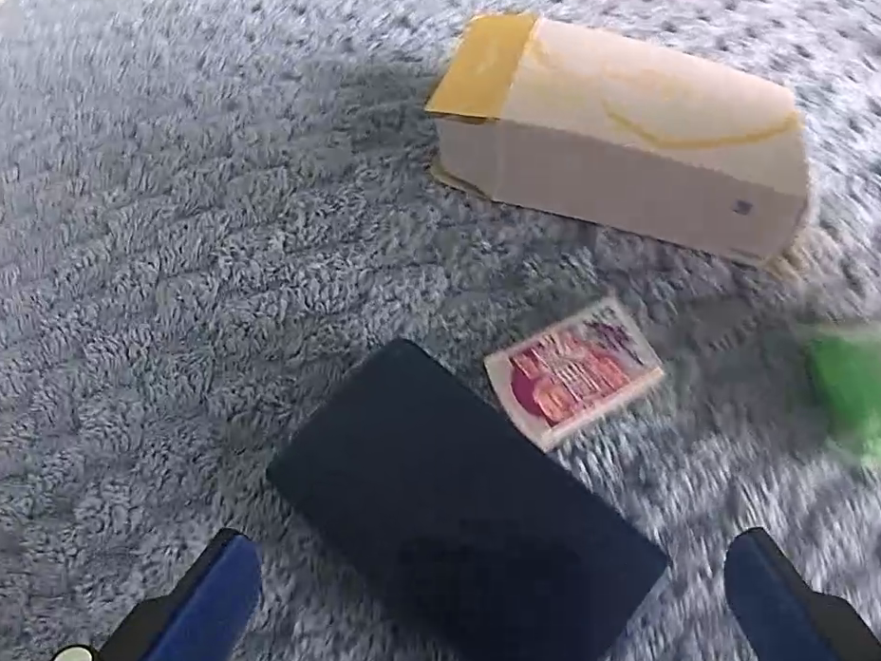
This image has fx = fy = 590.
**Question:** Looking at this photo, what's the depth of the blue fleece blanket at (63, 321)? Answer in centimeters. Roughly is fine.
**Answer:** 16 centimeters

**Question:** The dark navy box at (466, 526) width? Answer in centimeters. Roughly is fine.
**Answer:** 5 centimeters

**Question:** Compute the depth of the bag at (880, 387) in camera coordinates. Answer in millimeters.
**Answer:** 140 millimeters

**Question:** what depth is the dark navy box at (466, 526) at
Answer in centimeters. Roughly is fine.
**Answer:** 13 centimeters

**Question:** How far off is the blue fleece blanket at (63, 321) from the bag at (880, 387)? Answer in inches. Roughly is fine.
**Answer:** 10 inches

